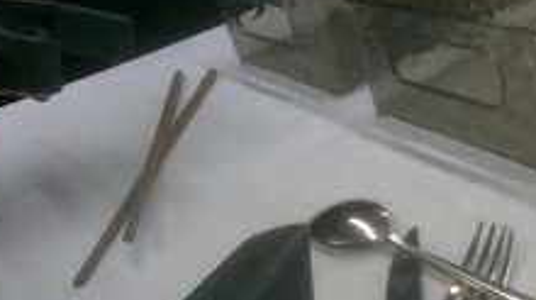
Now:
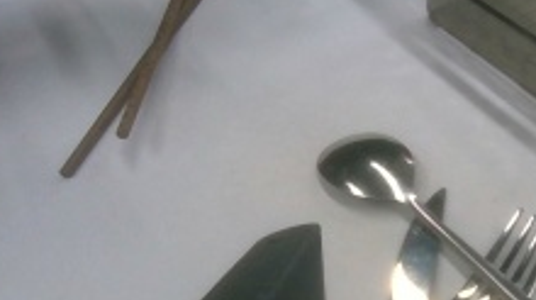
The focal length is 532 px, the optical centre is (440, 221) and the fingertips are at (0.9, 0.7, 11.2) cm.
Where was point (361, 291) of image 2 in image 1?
out of view
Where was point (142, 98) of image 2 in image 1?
[141, 212]
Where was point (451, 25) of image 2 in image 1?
[397, 112]
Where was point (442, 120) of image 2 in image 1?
[403, 180]
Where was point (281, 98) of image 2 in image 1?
[262, 191]
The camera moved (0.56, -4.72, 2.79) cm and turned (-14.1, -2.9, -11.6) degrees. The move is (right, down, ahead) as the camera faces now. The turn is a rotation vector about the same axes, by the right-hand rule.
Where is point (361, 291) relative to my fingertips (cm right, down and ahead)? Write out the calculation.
Match in image 1: out of view, so can't triangulate
Depth by eye ≈ 19.4 cm
Right of the camera = (x - centre x) * depth / focal length = (361 - 440) * 19.4 / 532 = -2.9 cm
Down from the camera = (y - centre y) * depth / focal length = (291 - 221) * 19.4 / 532 = 2.6 cm
From the fingertips = (right, down, depth) - fingertips = (-2.9, 2.6, 19.4) - (0.9, 0.7, 11.2) = (-3.8, 1.9, 8.2) cm
Would the fingertips close on that exact spot? no
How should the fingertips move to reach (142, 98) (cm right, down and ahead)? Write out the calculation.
Match in image 1: (141, 212)
Lens distortion: small
Without the rotation = (141, 212) rotated by (14.1, 2.9, 11.6) degrees = (183, 21)
Disparity in y = 21 - 98 = -77 px
Pixels from centre = 21 - 221 = -200 px
Depth = (focal length * move down - pixels from centre * move ahead) / disparity = (532 * (-4.72) - (-200) * 2.79) / (-77) = (-2511.04 - (-558)) / (-77) = -1953.04 / (-77) = 25.4 cm
Right of the camera = (x - centre x) * depth / focal length = (142 - 440) * 25.4 / 532 = -14.2 cm
Down from the camera = (y - centre y) * depth / focal length = (98 - 221) * 25.4 / 532 = -5.9 cm
From the fingertips = (right, down, depth) - fingertips = (-14.2, -5.9, 25.4) - (0.9, 0.7, 11.2) = (-15.1, -6.6, 14.2) cm
Would the fingertips close on that exact spot? no
